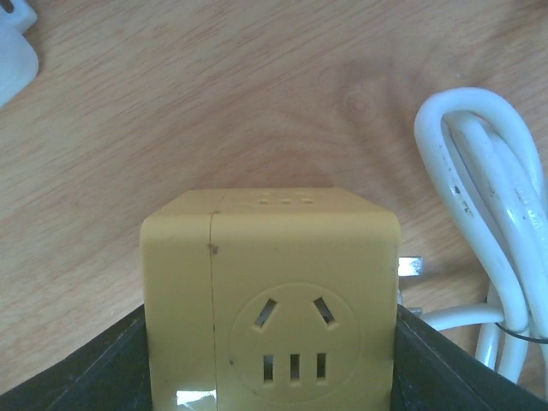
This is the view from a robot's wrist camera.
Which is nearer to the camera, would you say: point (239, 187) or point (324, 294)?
point (324, 294)

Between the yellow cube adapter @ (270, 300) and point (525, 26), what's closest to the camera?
yellow cube adapter @ (270, 300)

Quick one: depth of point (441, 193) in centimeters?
9.7

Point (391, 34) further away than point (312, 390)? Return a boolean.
True

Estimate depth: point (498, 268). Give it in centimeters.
10.5

